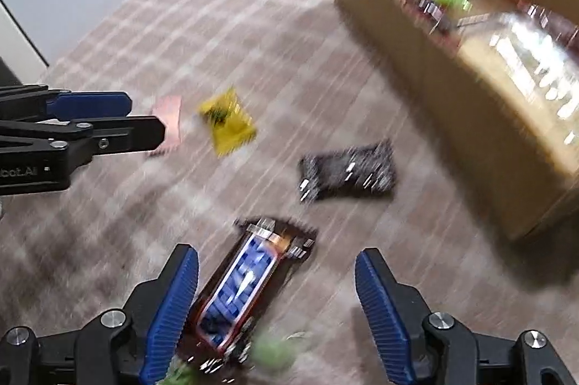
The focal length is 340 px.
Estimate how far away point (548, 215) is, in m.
0.104
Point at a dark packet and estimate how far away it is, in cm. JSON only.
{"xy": [355, 170], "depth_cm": 17.0}
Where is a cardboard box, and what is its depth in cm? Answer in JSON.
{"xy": [503, 158], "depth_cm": 12.5}
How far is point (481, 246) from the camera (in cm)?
14.2
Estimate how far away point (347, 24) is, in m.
0.252
